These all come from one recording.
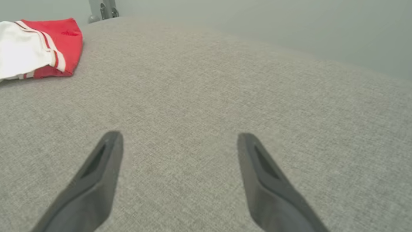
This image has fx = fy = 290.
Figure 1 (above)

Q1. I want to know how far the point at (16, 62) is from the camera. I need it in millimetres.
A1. ~319 millimetres

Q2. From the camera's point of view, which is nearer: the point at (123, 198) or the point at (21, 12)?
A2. the point at (123, 198)

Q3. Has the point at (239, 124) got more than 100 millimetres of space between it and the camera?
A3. yes

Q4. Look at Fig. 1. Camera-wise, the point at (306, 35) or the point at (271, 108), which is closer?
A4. the point at (271, 108)

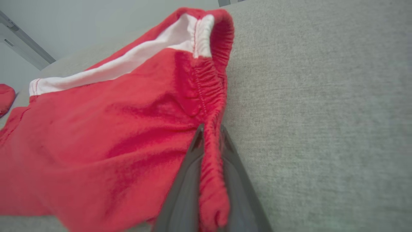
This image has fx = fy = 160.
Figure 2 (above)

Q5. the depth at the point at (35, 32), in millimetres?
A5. ~727 millimetres

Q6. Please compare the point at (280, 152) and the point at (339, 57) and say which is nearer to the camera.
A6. the point at (280, 152)

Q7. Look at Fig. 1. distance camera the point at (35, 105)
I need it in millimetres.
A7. ~274 millimetres

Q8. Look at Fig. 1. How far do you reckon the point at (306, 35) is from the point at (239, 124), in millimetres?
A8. ~482 millimetres

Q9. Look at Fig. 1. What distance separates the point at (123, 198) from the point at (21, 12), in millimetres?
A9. ~826 millimetres

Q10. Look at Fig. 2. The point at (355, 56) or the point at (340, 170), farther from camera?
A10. the point at (355, 56)

